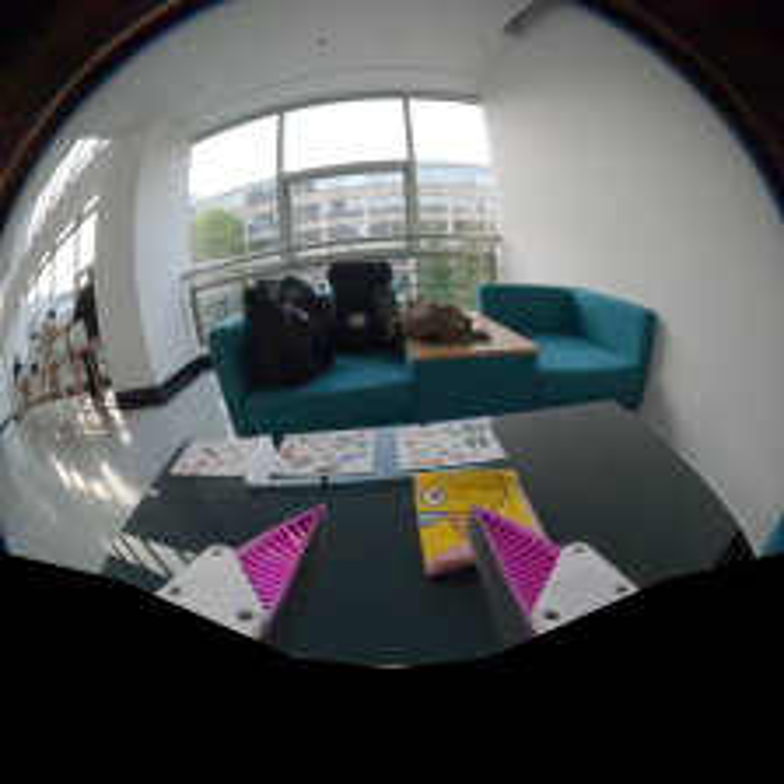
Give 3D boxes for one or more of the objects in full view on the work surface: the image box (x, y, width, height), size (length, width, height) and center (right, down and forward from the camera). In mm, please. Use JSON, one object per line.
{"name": "yellow cartoon notebook", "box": [413, 469, 129, 109], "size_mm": [193, 175, 38], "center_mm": [134, 183, 414]}

